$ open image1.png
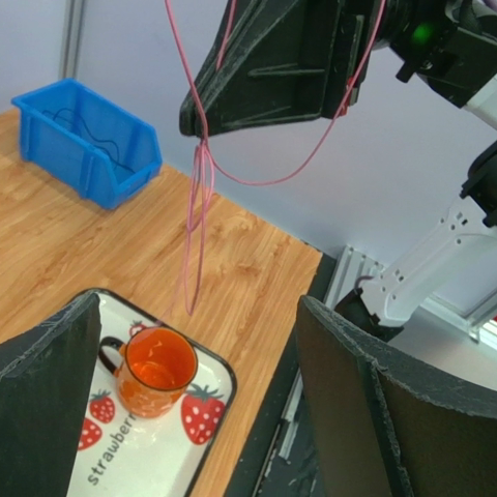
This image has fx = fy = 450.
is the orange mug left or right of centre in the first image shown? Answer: Left.
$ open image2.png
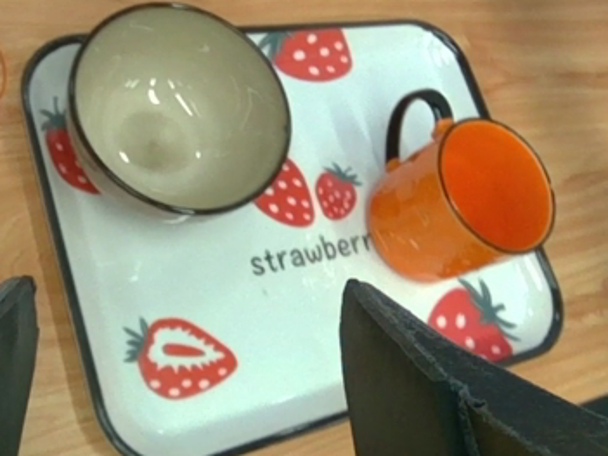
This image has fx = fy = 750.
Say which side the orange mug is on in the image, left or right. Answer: Right.
